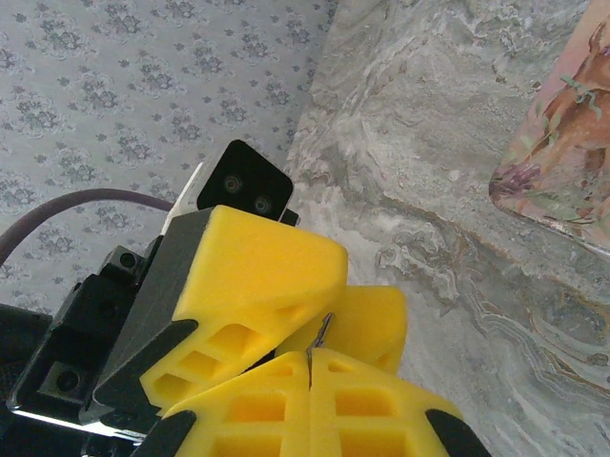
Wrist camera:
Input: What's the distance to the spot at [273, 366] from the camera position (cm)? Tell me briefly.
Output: Its depth is about 8.2 cm.
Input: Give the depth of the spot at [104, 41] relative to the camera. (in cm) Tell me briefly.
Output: That's 52.7 cm.
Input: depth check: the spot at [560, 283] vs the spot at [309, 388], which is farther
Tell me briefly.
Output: The spot at [560, 283] is the farther one.
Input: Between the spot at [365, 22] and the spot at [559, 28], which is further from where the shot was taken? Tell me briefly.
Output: The spot at [365, 22] is farther.
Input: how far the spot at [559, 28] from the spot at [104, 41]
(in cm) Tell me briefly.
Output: 55.3 cm
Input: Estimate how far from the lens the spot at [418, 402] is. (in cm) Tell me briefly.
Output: 6.6 cm, roughly.
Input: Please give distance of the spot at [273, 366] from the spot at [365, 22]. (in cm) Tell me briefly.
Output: Looks like 53.4 cm.
